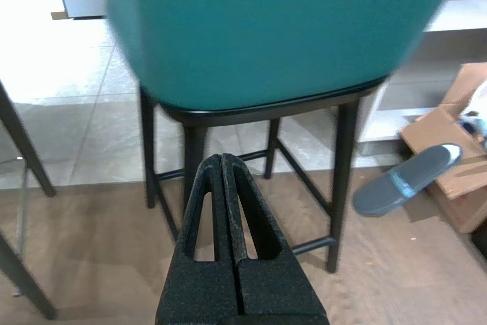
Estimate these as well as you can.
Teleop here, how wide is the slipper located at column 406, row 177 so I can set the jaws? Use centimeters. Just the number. 9.6
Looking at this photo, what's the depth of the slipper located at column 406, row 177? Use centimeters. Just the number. 87.1
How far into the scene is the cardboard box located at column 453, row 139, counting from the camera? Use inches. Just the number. 33.6
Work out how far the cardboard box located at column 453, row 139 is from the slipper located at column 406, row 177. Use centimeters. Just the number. 15.6
